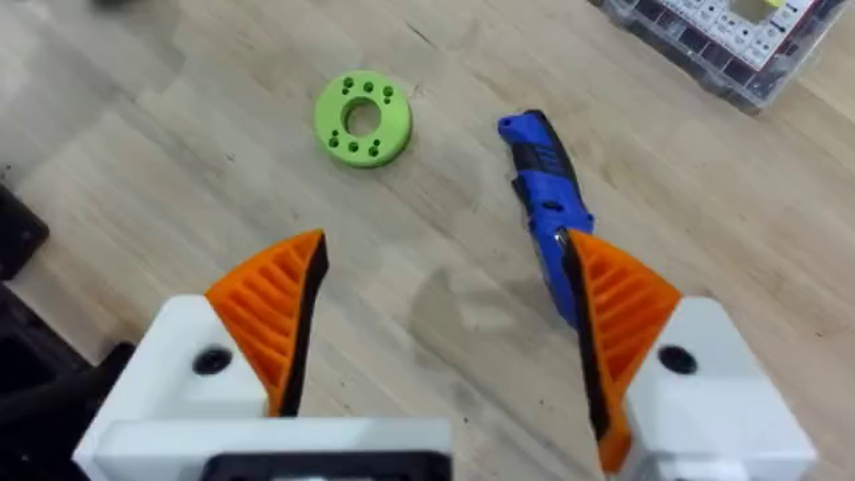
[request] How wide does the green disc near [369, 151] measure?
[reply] 8.9 centimeters
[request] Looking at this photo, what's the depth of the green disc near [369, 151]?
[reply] 45.4 centimeters
